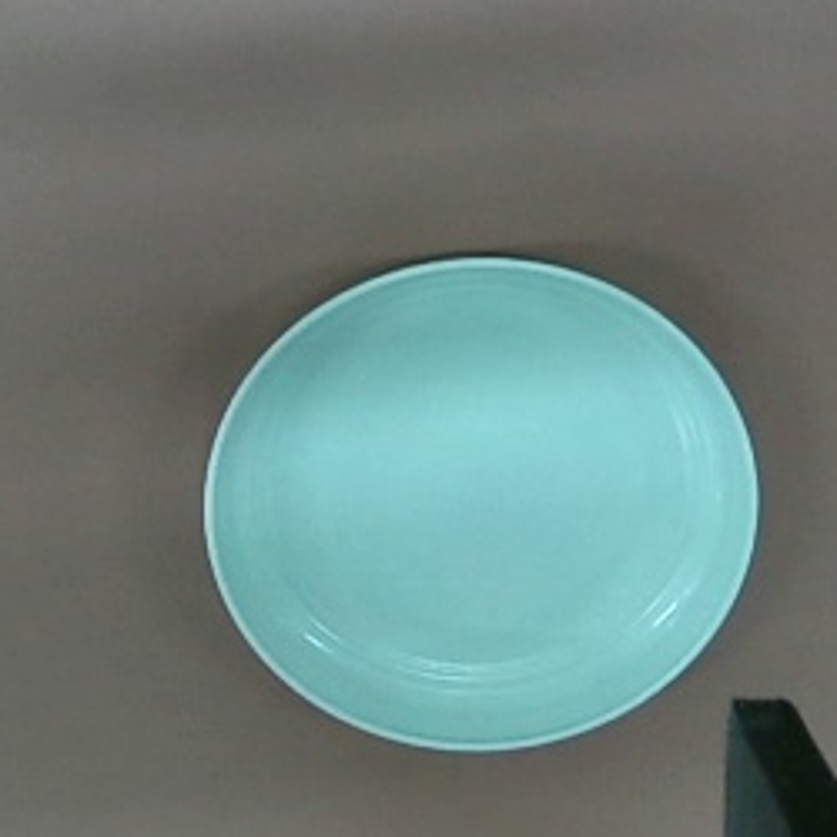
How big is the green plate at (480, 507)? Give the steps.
Physical size ≈ 19.6 cm
Edges: (209, 503), (754, 503)
Apparent size = 754 - 209 = 545 px
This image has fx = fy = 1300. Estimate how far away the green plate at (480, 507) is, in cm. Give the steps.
Distance from the camera = focal length * physical size / apparent size = 1300 * 19.6 / 545 = 46.8 cm
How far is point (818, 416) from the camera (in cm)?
48.2
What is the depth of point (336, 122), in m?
0.449
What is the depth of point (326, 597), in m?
0.490
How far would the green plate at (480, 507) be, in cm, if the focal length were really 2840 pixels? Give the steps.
Distance from the camera = focal length * physical size / apparent size = 2840 * 19.6 / 545 = 102.1 cm
